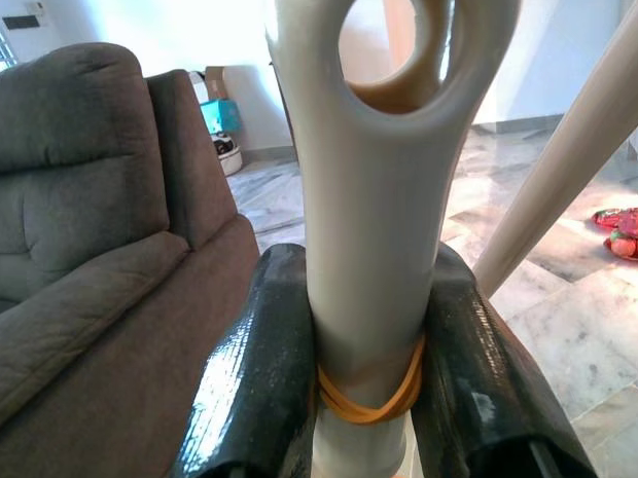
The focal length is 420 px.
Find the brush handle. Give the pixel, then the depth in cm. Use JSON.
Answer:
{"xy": [375, 247], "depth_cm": 6.0}

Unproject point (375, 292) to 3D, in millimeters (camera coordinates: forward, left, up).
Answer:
(62, -8, -8)

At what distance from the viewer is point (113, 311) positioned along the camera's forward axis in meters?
0.79

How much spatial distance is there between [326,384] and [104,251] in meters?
0.90

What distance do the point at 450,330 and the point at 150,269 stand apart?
33.58 inches

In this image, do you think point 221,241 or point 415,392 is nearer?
point 415,392

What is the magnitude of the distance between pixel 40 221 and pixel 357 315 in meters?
1.04

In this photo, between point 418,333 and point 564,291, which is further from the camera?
point 564,291

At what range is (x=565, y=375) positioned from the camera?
3.186 feet

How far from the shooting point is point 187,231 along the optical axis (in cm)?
93.9

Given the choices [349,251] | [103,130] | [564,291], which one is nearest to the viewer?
[349,251]

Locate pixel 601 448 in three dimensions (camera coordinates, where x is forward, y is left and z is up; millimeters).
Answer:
(821, -558, -415)

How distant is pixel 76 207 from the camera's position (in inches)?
33.60

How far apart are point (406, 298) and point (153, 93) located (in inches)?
38.42

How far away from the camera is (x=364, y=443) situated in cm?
8.1

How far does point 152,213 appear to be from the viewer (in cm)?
88.4

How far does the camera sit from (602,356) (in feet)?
3.26

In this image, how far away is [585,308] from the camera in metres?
1.14
